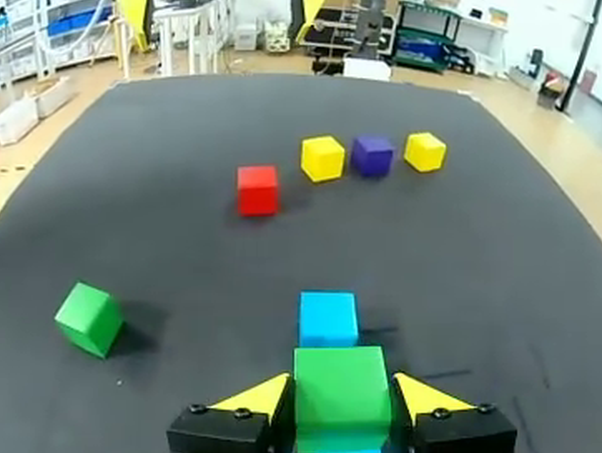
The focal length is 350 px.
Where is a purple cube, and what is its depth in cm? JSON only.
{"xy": [373, 155], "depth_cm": 32.9}
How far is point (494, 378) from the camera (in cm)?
20.4
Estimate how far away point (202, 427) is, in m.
0.064
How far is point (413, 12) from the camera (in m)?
3.461
